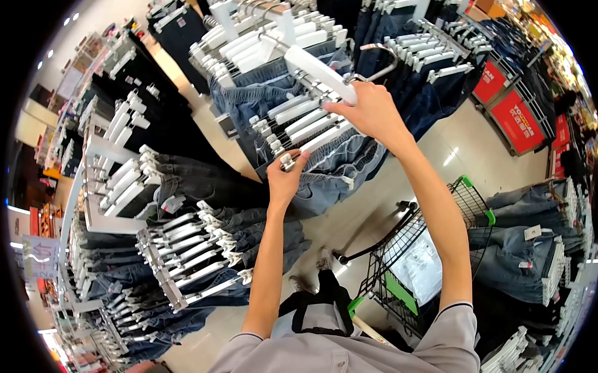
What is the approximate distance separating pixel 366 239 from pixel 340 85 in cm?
135.7

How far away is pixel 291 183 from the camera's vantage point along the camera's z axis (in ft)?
1.380

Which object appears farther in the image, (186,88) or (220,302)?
(186,88)

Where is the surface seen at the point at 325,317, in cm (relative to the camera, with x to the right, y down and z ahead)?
(7.5, 39.7, 49.5)

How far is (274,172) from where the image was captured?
42.1 centimetres

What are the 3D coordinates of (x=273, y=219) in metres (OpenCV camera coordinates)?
(-0.057, 0.071, 0.420)

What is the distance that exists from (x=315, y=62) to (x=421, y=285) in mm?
1126

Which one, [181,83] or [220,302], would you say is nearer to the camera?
[220,302]

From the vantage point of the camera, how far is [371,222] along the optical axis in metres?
1.486

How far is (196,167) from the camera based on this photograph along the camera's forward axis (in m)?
0.467

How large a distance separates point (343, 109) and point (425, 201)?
19.6 centimetres

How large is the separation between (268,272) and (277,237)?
0.081 metres

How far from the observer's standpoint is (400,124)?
9.77 inches

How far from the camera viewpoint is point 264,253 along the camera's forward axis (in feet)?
1.330

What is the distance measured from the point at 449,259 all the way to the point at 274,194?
372 mm

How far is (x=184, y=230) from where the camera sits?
424 millimetres

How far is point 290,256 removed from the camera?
0.658 metres

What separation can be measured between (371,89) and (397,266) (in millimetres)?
999

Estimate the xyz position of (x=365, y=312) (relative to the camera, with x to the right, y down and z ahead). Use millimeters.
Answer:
(513, 982, 1232)

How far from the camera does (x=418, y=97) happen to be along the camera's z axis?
1.812ft
